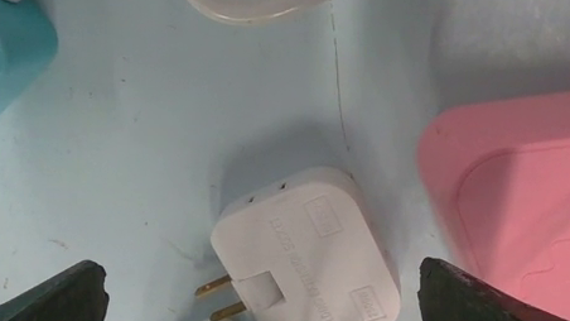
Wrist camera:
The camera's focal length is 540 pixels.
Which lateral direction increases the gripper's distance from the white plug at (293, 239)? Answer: left
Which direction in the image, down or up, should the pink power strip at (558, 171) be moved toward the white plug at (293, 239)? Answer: down
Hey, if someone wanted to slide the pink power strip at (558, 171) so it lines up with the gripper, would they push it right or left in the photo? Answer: left
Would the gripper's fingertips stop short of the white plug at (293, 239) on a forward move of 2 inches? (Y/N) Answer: N
